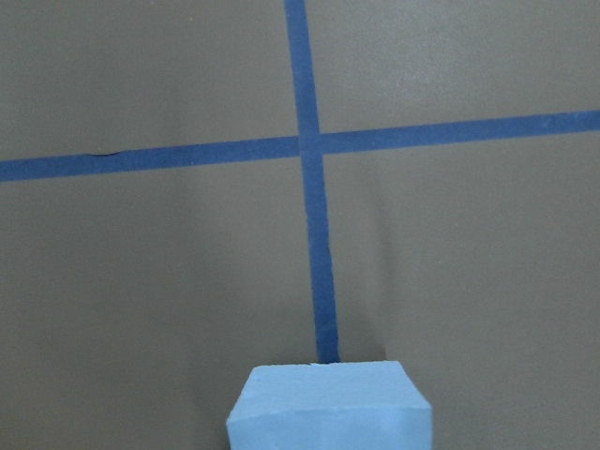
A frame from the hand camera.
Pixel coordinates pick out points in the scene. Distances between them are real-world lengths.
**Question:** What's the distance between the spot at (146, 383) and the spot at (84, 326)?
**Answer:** I'd say 1.5 inches.

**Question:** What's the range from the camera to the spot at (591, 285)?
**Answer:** 7.5 inches.

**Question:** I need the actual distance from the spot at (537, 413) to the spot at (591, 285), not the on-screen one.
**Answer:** The distance is about 2.4 inches.

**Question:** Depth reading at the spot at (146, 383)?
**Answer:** Roughly 7.4 inches from the viewpoint.

